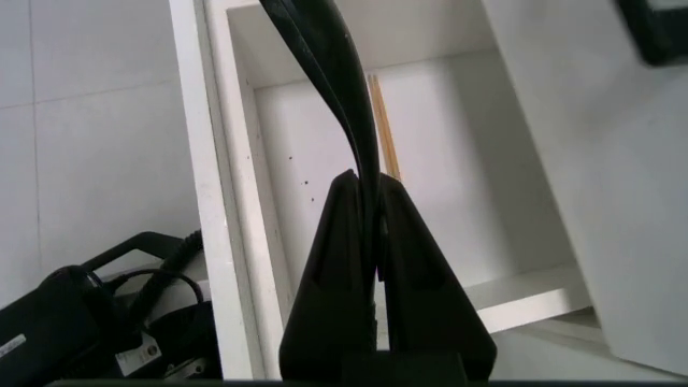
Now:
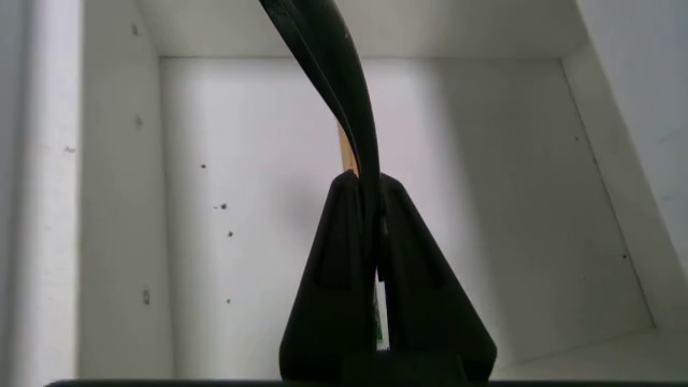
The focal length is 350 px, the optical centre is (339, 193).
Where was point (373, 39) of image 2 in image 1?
[395, 54]
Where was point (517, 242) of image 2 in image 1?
[517, 190]
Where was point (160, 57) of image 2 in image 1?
[254, 90]
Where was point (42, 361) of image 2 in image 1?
[255, 249]
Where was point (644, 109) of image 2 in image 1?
[529, 106]
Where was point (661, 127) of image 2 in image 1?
[536, 116]
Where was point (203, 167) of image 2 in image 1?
[291, 159]
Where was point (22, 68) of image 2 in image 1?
[223, 126]
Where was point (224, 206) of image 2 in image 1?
[307, 183]
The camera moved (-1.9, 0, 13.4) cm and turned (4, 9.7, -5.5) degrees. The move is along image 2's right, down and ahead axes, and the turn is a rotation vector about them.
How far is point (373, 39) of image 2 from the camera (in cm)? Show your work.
In image 1: (395, 54)
Lens distortion: small
With the camera's turn undone = (395, 54) rotated by (-4, -9.7, 5.5) degrees = (346, 86)
Parallax in y = 86 - 39 = 47 px
Pixels from centre = 86 - 193 = -107 px
Depth = (focal length * move down - pixels from centre * move ahead) / parallax = (350 * 0 - (-107) * 13.4) / 47 = (0 - (-1433.8)) / 47 = 1433.8 / 47 = 30.5 cm
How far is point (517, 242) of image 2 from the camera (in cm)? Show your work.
In image 1: (517, 190)
Lens distortion: small
With the camera's turn undone = (517, 190) rotated by (-4, -9.7, 5.5) degrees = (447, 227)
Parallax in x = 447 - 517 = -70 px
Pixels from centre = 447 - 339 = 108 px
Depth = (focal length * move right - pixels from centre * move ahead) / parallax = (350 * (-1.9) - 108 * 13.4) / (-70) = (-665 - 1447.2) / (-70) = -2112.2 / (-70) = 30.2 cm
